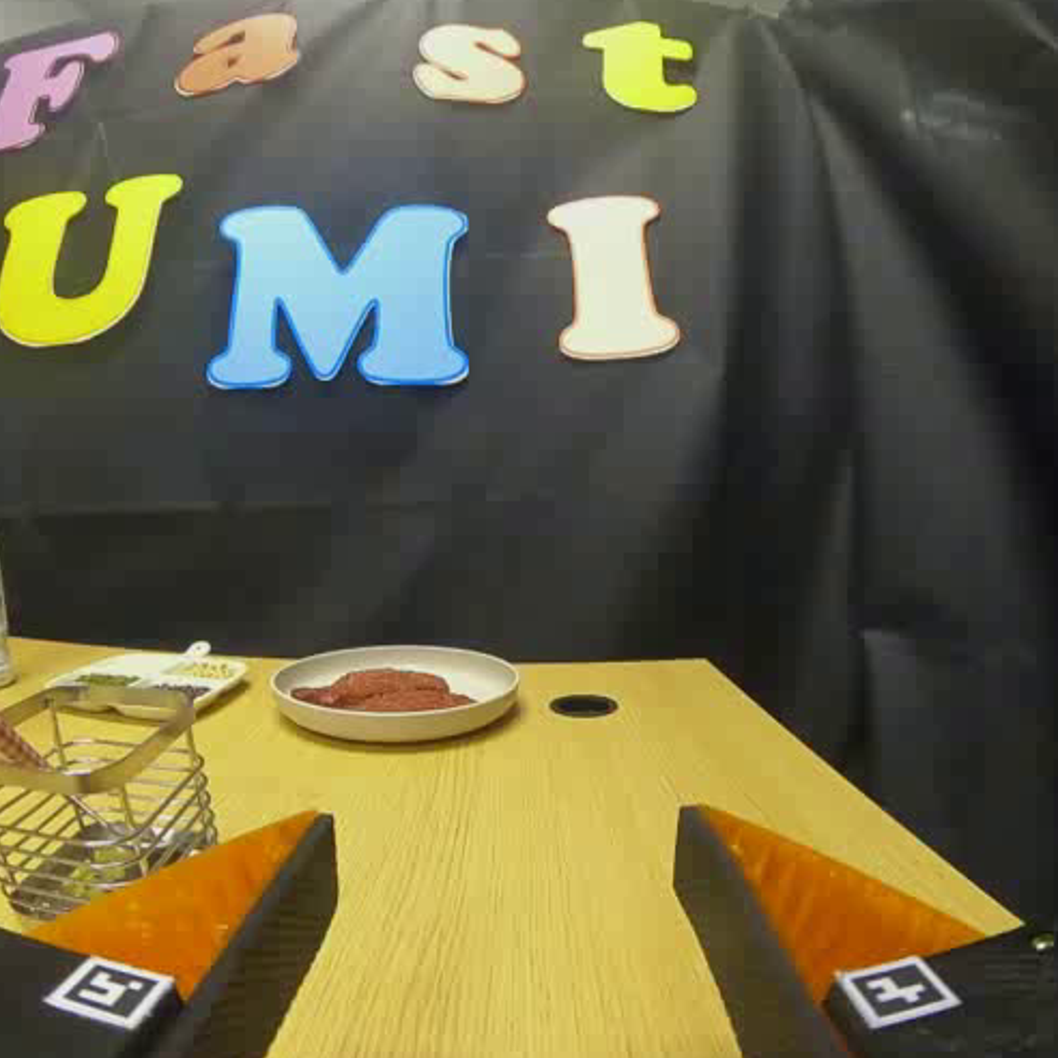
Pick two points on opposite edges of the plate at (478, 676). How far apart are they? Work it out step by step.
Real size ~ 19.0 cm
Edges: (274, 694), (515, 694)
Size in the image = 515 - 274 = 241 px
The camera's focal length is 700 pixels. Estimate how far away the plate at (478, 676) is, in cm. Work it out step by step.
Depth = focal length * real size / size in the image = 700 * 19.0 / 241 = 55.2 cm
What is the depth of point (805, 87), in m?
0.87
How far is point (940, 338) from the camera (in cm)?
70.0
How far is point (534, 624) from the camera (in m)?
0.86
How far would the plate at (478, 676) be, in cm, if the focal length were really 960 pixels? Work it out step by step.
Depth = focal length * real size / size in the image = 960 * 19.0 / 241 = 75.7 cm
